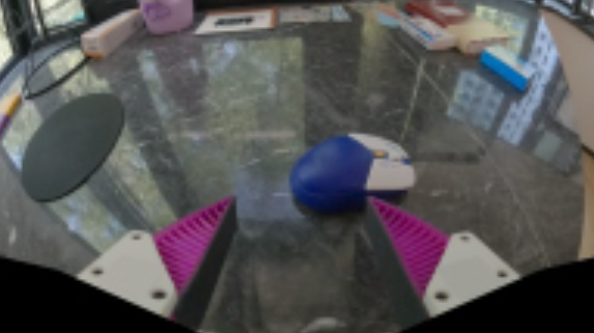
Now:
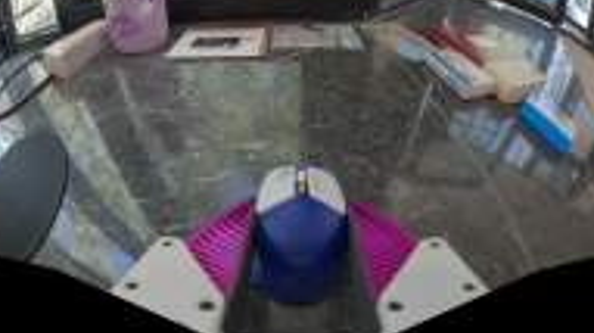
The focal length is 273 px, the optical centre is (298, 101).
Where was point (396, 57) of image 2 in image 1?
[376, 25]
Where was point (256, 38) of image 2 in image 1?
[266, 17]
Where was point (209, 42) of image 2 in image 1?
[229, 21]
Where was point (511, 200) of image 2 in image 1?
[467, 113]
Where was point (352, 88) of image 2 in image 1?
[341, 45]
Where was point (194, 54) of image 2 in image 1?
[217, 30]
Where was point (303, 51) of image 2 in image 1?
[303, 24]
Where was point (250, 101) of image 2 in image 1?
[266, 56]
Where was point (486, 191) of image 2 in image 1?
[444, 105]
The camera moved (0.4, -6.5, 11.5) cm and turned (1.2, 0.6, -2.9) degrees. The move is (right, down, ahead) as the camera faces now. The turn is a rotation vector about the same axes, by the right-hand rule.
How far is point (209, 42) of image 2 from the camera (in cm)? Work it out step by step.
Match in image 1: (229, 21)
Lens distortion: small
Corrected for the turn = (229, 21) rotated by (-1.2, -0.6, 2.9) degrees = (230, 24)
Parallax in x = 230 - 209 = 21 px
Pixels from centre = 230 - 298 = -68 px
Depth = (focal length · move right - pixels from centre · move ahead) / parallax = (273 · 0.4 - (-68) · 11.5) / 21 = (109.2 - (-782)) / 21 = 891.2 / 21 = 42.4 cm
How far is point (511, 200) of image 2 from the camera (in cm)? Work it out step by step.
Match in image 1: (467, 113)
Lens distortion: too large to triangulate
Depth by eye ≈ 18.9 cm
